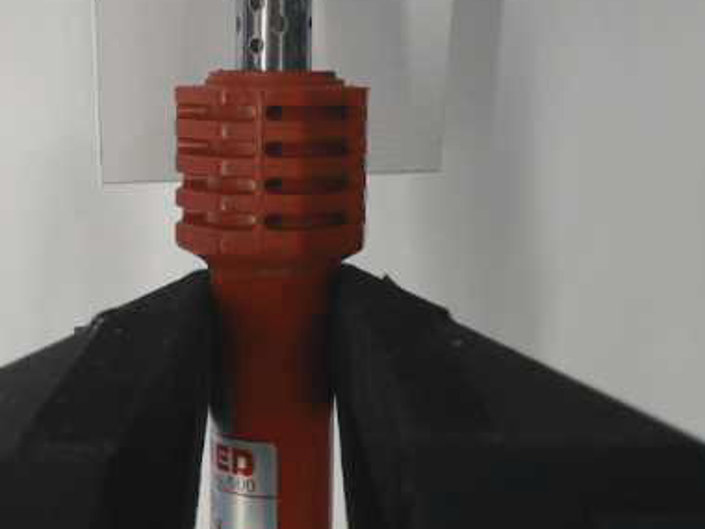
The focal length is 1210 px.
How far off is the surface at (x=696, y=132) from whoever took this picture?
23.8 cm
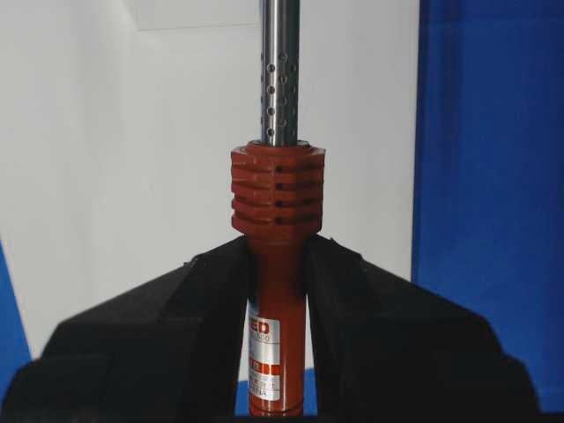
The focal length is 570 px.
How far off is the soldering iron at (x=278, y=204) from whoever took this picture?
14.7 cm
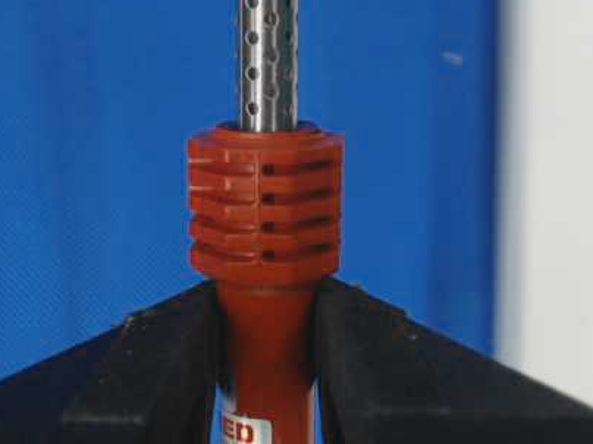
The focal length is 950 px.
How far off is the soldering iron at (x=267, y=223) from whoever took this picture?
14.8 cm
